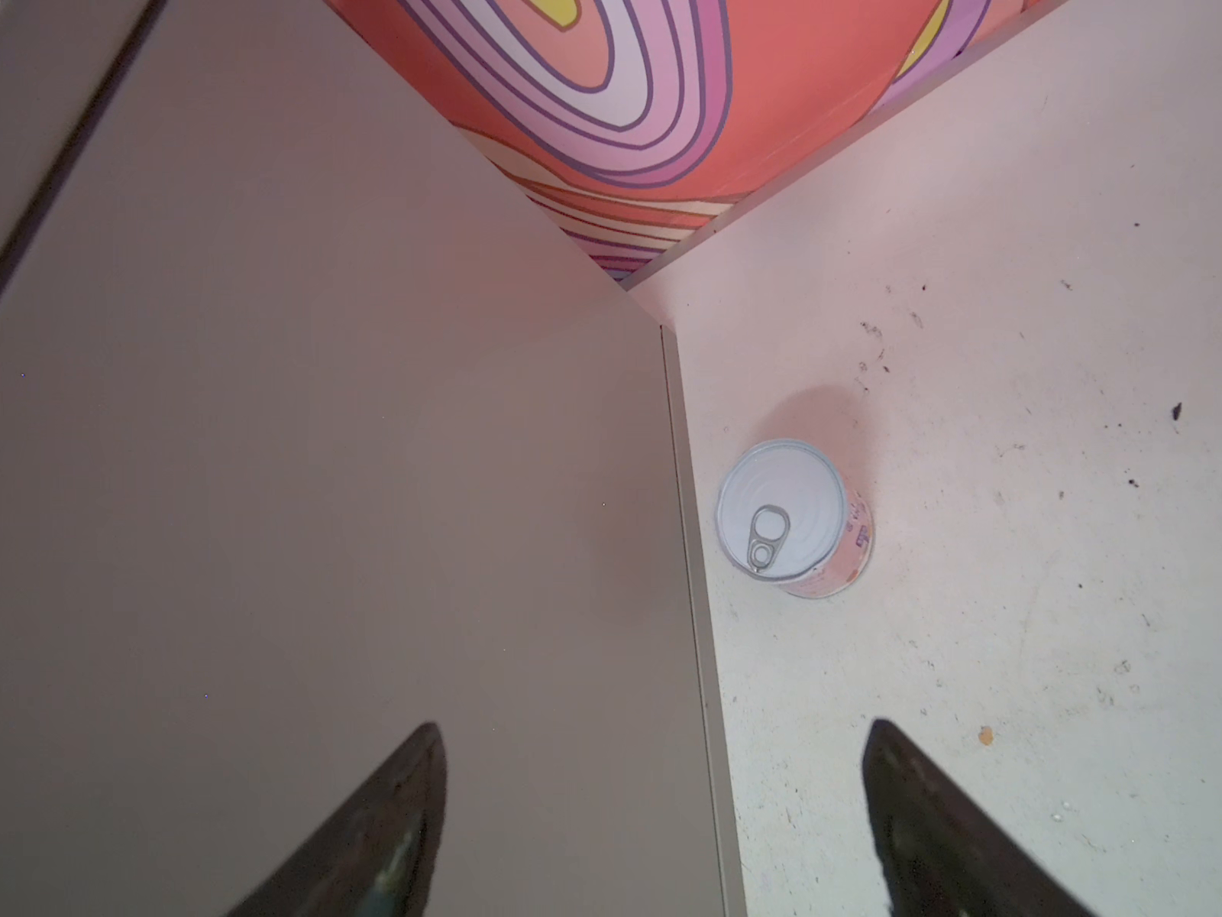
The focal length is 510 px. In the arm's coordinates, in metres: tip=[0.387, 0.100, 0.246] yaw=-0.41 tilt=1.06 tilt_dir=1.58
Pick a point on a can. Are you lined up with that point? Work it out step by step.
Can: pixel (783, 509)
Going straight down, the gripper lands at: (904, 728)
Offset right in the picture ≈ -0.028 m
Offset up in the picture ≈ 0.100 m
Picture right, in the arm's axes = (cos(yaw), sin(yaw)) = (cos(-0.41), sin(-0.41)) = (0.917, -0.399)
Picture up, in the arm's axes = (-sin(yaw), cos(yaw)) = (0.399, 0.917)
Move = offset right * picture right + offset up * picture up = -0.028 * (0.917, -0.399) + 0.100 * (0.399, 0.917) = (0.014, 0.103) m
New position = tip + move = (0.387, 0.100) + (0.014, 0.103) = (0.401, 0.203) m
Length of the move = sqrt(0.014^2 + 0.103^2) = 0.104 m
Lined up (within 0.02 m)? 0.104 >= 0.02, so no
